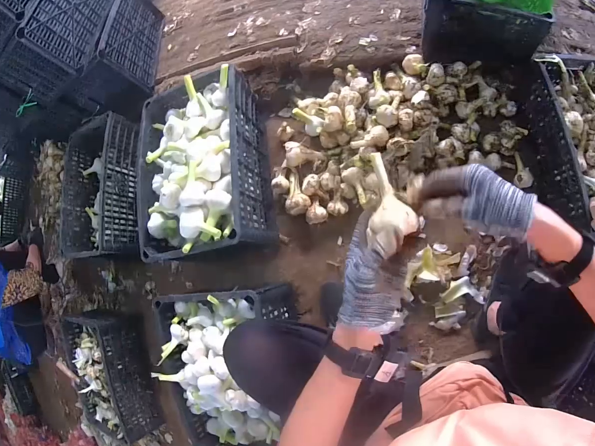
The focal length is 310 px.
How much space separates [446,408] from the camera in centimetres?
37.6

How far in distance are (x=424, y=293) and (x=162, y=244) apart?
68.6 cm

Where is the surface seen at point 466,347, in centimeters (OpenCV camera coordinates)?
(44.0, 34.6, 68.6)

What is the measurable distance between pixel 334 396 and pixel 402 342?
1.646 feet

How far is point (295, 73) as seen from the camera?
87.3 cm

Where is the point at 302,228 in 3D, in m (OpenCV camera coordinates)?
(0.013, 0.014, 0.859)

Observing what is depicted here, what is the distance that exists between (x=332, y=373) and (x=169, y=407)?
0.995 m

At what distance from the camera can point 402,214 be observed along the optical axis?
0.306 metres

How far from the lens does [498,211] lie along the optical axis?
24.4cm

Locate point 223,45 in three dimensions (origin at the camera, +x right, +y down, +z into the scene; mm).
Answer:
(-279, -573, 877)

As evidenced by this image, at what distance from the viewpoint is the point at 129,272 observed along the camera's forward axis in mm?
1058

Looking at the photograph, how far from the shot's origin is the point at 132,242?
3.088 ft

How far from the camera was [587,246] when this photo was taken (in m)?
0.205

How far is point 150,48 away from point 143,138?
510 millimetres

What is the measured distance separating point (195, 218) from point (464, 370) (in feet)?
1.956

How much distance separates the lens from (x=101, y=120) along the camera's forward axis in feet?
2.850

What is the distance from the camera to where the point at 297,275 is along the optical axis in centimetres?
83.6
